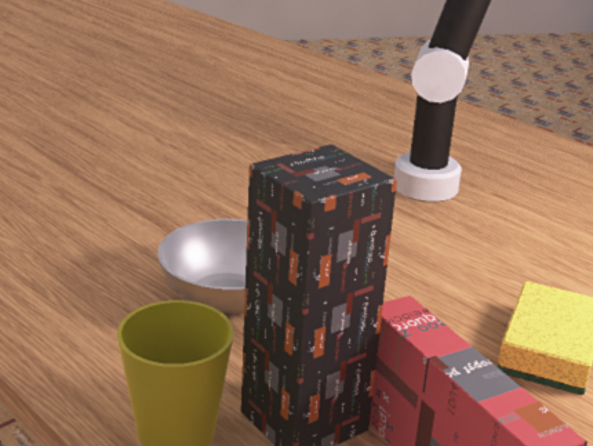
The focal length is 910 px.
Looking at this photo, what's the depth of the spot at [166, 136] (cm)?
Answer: 116.4 cm from the camera.
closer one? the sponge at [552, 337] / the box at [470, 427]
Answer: The box is in front.
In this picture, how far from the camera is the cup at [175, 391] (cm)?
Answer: Estimated at 60.4 cm.
